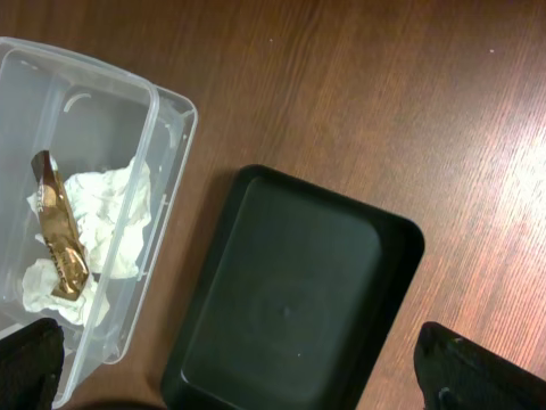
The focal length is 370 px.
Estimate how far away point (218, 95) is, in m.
0.405
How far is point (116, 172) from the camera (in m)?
0.411
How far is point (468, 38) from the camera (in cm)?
34.9
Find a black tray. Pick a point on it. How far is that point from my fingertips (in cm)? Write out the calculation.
Where the fingertips would meet: at (236, 339), depth ≈ 9.5 cm
Black tray: at (314, 255), depth ≈ 38.3 cm
Forward = object depth - fingertip depth = 38.3 - 9.5 = 28.8 cm
Right of the fingertips ≈ 8.1 cm
Down from the fingertips ≈ 1.9 cm
Total distance = √(forward² + right² + down²) = √(28.8² + 8.1² + 1.9²) = 30.0 cm
